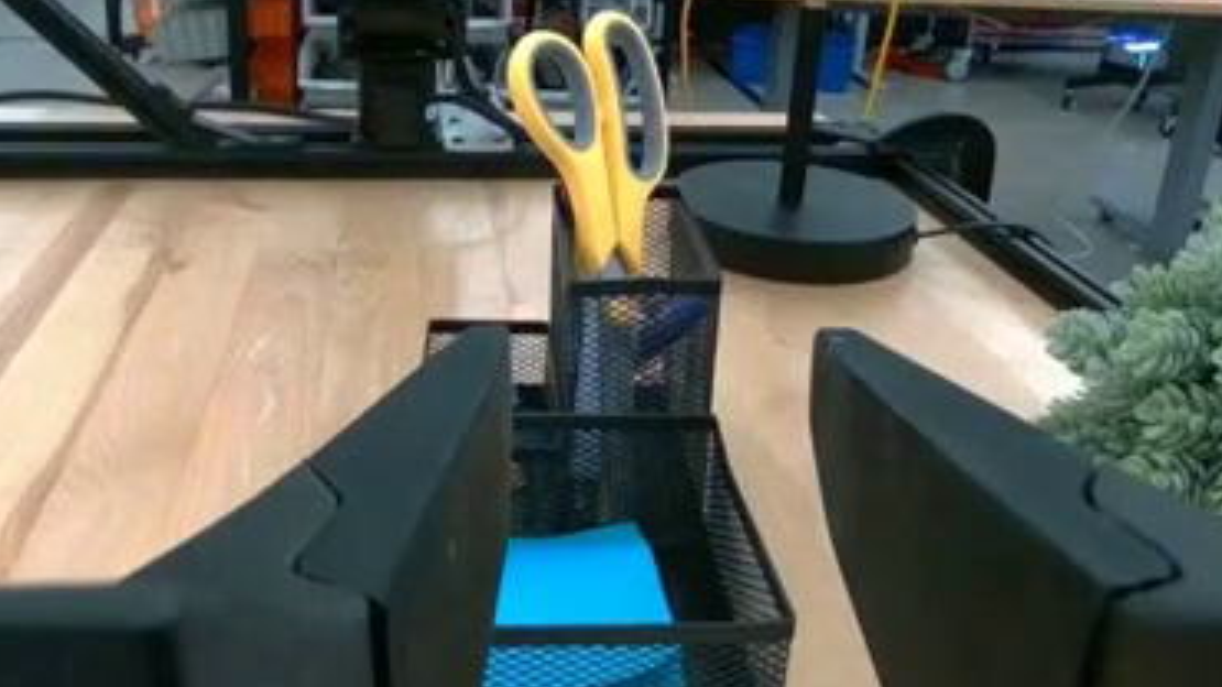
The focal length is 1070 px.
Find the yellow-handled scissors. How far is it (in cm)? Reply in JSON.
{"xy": [609, 183], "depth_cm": 39.3}
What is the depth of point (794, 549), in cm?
37.7
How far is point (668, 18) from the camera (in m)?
2.397
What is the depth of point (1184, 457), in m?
0.283
